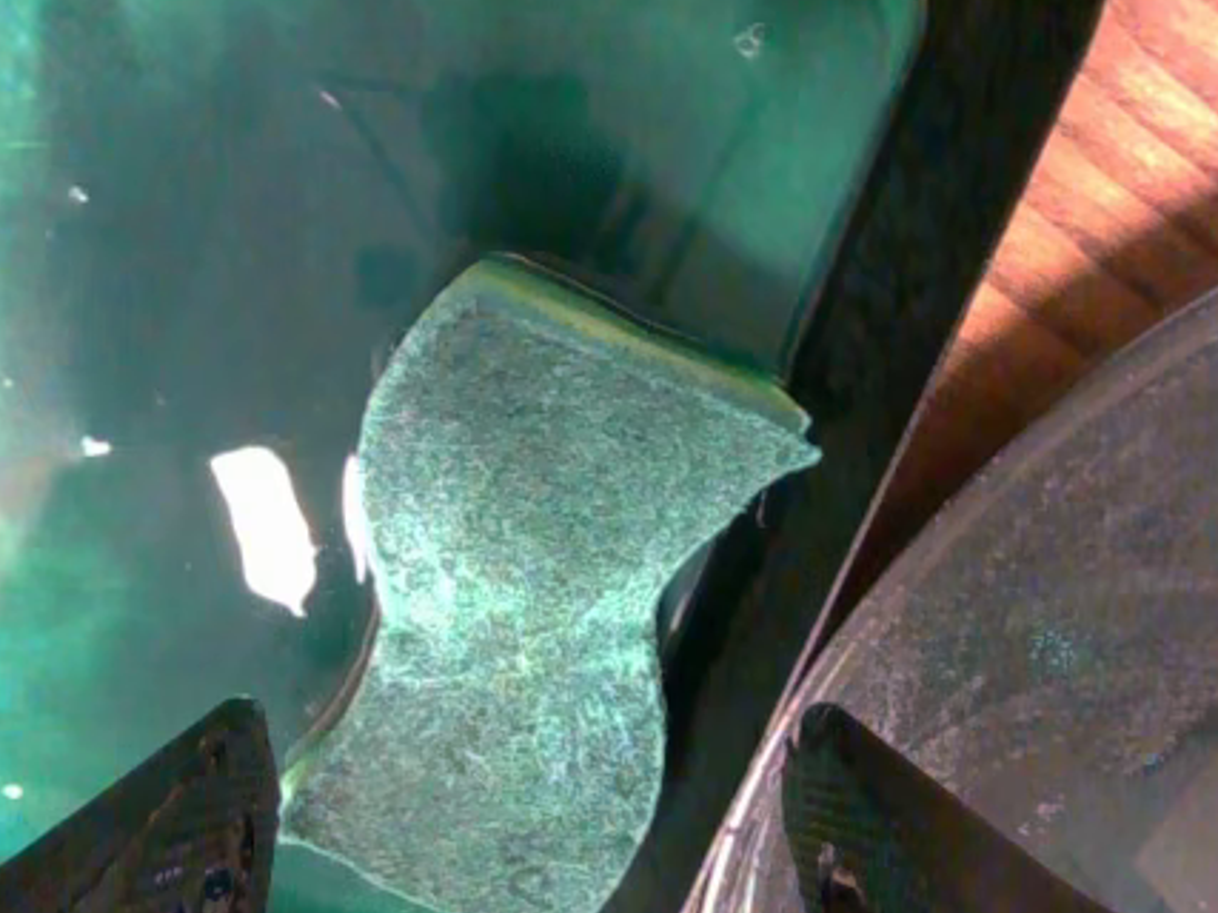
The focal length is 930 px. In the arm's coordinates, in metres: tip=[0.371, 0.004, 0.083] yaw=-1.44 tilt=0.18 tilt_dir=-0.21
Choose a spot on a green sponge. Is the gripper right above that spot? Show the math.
Green sponge: at (526, 566)
Going straight down, the gripper lands at: (504, 516)
Error right in the image ≈ 0.004 m
Error up in the image ≈ -0.010 m
Image right, in the arm's axes = (cos(yaw), sin(yaw)) = (cos(-1.44), sin(-1.44)) = (0.130, -0.991)
Image up, in the arm's axes = (-sin(yaw), cos(yaw)) = (0.991, 0.130)
Move = error right × image right + error up × image up = 0.004 × (0.130, -0.991) + (-0.010) × (0.991, 0.130) = (-0.009, -0.005) m
New position = tip + move = (0.371, 0.004) + (-0.009, -0.005) = (0.362, -0.001) m
Distance to move = √((-0.009)² + (-0.005)²) = 0.010 m
Lined up (within 0.02 m)? 0.010 < 0.02, so yes
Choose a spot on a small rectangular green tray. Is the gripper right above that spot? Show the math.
Small rectangular green tray: at (982, 166)
Going straight down, the gripper lands at: (504, 516)
Error right in the image ≈ 0.072 m
Error up in the image ≈ 0.058 m
Image right, in the arm's axes = (cos(yaw), sin(yaw)) = (cos(-1.44), sin(-1.44)) = (0.130, -0.991)
Image up, in the arm's axes = (-sin(yaw), cos(yaw)) = (0.991, 0.130)
Move = error right × image right + error up × image up = 0.072 × (0.130, -0.991) + 0.058 × (0.991, 0.130) = (0.067, -0.064) m
New position = tip + move = (0.371, 0.004) + (0.067, -0.064) = (0.438, -0.060) m
Distance to move = √(0.067² + (-0.064)²) = 0.093 m
Lined up (within 0.02 m)? 0.093 ≥ 0.02, so no
